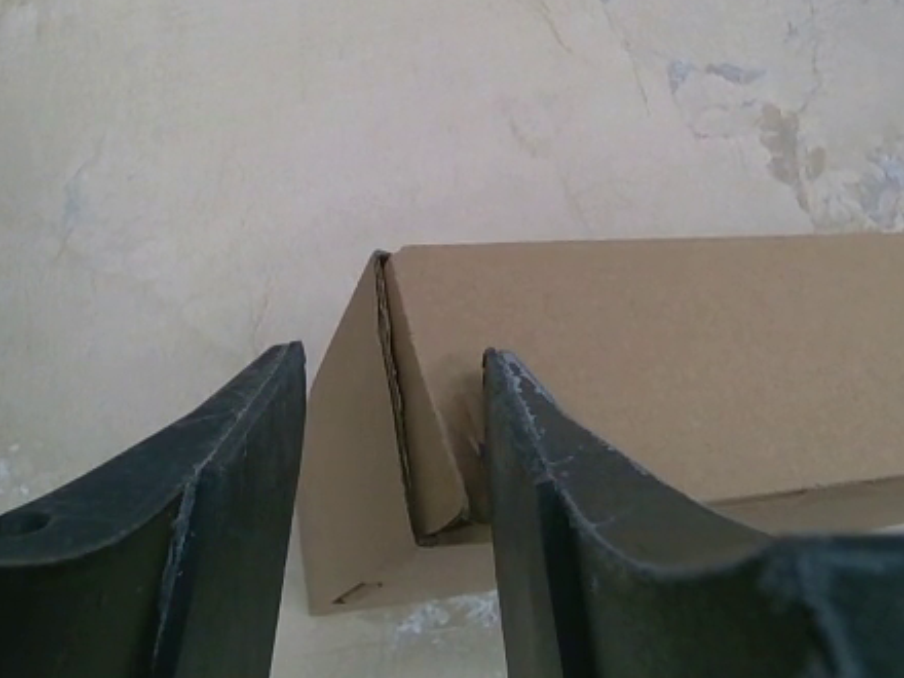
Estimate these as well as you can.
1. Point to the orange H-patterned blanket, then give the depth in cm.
No orange H-patterned blanket in this image
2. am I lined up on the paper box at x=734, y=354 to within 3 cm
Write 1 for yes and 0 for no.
0
